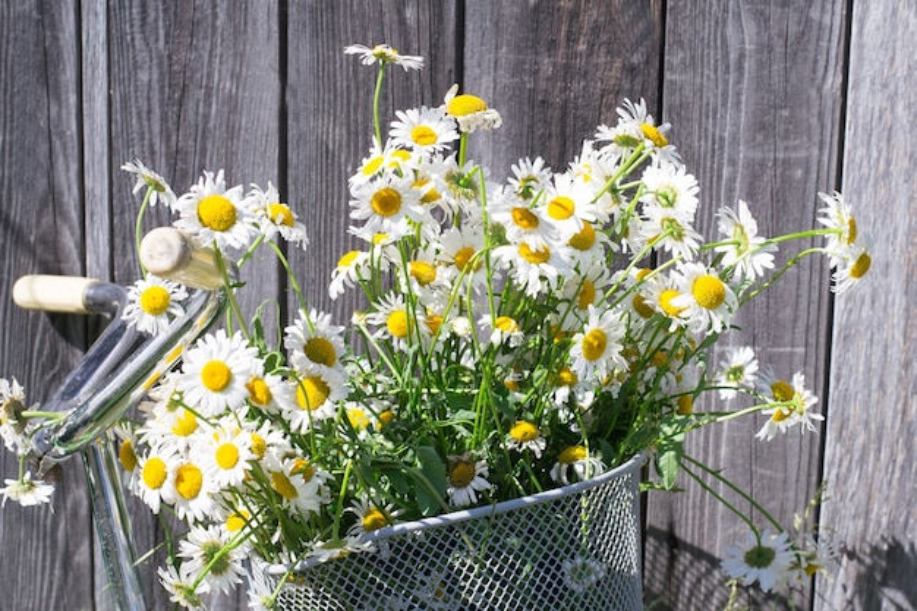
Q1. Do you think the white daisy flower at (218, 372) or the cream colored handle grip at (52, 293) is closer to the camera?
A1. the white daisy flower

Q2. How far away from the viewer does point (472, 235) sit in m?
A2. 1.25 m

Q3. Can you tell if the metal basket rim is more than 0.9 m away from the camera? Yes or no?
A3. yes

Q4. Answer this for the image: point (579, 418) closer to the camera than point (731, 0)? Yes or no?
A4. yes

